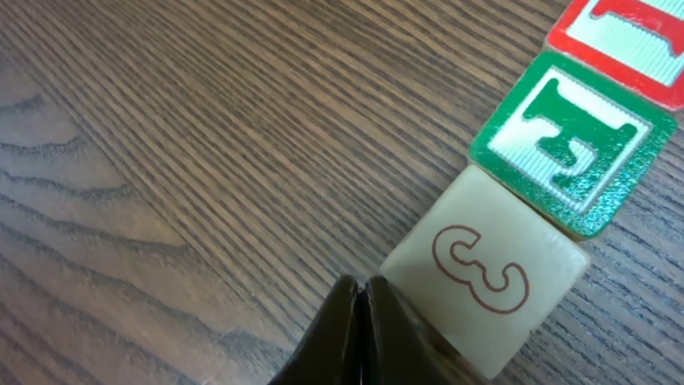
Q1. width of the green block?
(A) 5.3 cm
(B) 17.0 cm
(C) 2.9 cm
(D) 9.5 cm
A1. (C)

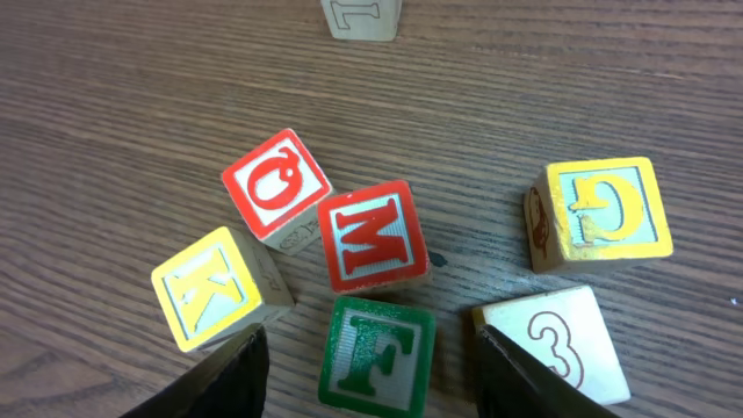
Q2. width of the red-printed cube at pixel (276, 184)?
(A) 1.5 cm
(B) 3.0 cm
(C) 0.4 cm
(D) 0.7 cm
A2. (B)

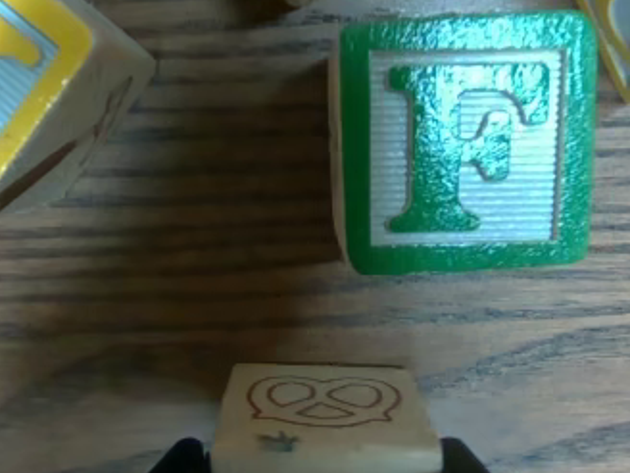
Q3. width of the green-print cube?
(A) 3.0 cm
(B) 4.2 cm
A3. (A)

